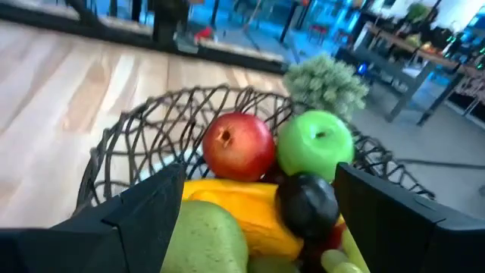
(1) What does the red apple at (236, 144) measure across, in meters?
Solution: About 0.078 meters.
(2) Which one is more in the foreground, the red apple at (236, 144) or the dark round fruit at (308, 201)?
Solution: It's the dark round fruit.
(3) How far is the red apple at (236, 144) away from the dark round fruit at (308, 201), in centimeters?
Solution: About 8.5 centimeters.
